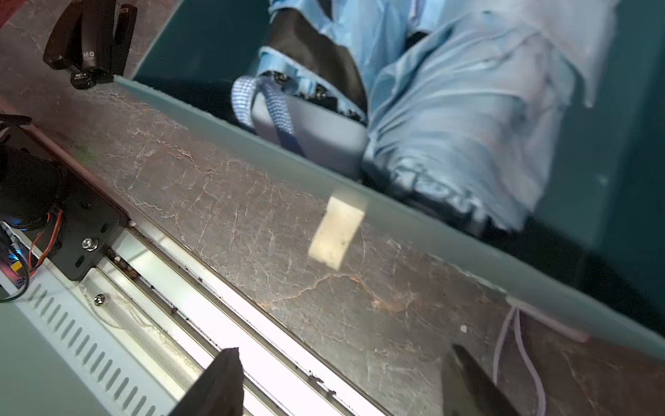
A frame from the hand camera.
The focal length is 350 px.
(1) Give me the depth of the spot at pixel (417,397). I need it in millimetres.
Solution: 271 millimetres
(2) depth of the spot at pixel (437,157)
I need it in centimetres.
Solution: 9.4 centimetres
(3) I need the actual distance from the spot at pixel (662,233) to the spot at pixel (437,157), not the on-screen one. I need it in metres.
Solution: 0.073 metres
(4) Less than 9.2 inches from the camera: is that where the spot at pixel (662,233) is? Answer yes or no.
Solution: yes
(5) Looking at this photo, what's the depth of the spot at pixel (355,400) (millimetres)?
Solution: 278 millimetres
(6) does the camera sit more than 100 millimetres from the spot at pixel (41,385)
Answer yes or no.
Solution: yes
